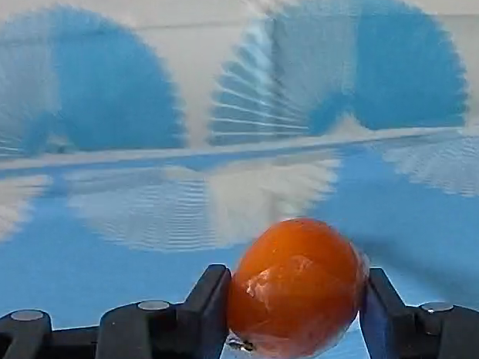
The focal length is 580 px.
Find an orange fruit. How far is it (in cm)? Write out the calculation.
Position in the image: (295, 291)
Edge pixels: (243, 341), (346, 238)
Span in pixels = √((346 - 243)² + (341 - 238)²) = 146 px
Real span ≈ 3.4 cm
Distance from the camera = focal length × real span / span in pixels = 580 × 3.4 / 146 = 13.5 cm
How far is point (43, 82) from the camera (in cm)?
53.3
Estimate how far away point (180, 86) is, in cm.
55.4
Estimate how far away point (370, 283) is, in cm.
12.8
